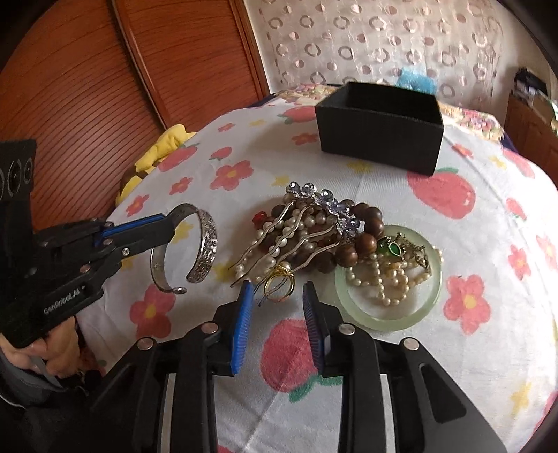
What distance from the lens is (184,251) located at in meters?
0.181

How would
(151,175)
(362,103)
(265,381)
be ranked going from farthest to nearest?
1. (151,175)
2. (362,103)
3. (265,381)

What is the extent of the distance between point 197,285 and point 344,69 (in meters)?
2.142

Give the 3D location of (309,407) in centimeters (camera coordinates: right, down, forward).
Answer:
(1.7, 9.5, 8.9)

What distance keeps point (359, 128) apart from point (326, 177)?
0.060 metres

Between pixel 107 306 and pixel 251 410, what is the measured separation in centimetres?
17.7

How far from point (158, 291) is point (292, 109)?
34.4 cm

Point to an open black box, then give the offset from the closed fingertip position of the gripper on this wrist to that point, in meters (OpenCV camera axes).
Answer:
(380, 121), offset (0.091, -0.138, 0.028)

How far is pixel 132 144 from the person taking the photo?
64.8cm

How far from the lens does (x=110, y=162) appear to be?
58.9 centimetres

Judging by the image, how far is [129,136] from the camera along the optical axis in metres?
0.622

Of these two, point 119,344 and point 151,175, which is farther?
point 151,175

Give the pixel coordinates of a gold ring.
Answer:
[279,281]

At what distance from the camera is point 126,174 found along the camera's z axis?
0.498 m

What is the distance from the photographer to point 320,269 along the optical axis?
5.14 inches

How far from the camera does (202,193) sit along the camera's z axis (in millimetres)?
230

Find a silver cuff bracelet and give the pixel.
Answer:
(204, 240)

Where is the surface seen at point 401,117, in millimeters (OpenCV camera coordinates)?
(106, -101, 142)

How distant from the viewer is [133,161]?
26.62 inches

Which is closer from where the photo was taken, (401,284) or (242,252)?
(401,284)

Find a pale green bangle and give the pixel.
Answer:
(387, 314)

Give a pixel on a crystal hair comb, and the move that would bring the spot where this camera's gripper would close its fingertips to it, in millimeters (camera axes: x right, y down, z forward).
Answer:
(324, 201), offset (30, -59, 12)
